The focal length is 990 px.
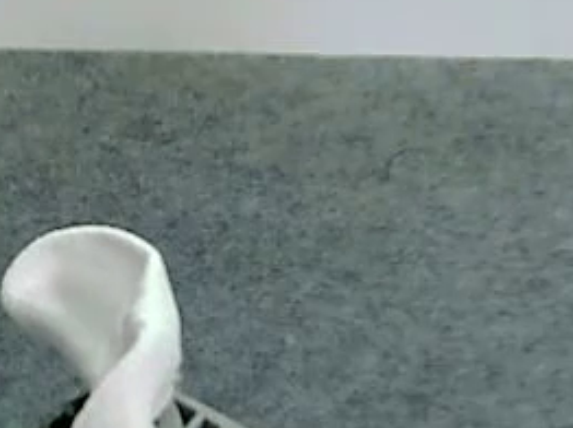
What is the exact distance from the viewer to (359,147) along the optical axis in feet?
1.667

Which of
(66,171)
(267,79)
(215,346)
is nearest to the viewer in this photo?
(215,346)

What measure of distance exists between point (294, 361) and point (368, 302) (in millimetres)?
48

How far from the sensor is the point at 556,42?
0.597m

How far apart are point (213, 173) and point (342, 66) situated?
11.0 cm

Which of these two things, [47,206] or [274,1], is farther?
[274,1]

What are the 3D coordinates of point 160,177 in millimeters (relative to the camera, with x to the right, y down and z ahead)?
(-61, -18, 475)

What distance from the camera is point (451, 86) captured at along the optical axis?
54.8 cm

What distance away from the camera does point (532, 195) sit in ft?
1.647

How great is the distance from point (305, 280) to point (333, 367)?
47 millimetres

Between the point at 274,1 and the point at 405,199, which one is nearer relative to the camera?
the point at 405,199

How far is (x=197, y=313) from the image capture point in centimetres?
42.6

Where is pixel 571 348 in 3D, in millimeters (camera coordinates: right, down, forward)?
(123, 59, 444)

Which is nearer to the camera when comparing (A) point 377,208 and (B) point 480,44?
(A) point 377,208

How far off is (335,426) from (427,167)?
0.524ft

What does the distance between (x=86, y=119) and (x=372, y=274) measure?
0.163m

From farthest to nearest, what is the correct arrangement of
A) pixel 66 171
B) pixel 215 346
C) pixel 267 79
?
1. pixel 267 79
2. pixel 66 171
3. pixel 215 346

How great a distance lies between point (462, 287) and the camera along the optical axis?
0.458 m

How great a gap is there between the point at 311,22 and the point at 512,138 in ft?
0.420

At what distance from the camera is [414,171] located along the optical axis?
1.647 ft

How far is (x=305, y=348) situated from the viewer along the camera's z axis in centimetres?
42.3

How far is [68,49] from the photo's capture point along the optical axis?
556 millimetres

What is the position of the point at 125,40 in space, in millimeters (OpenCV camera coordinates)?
(-91, -98, 557)
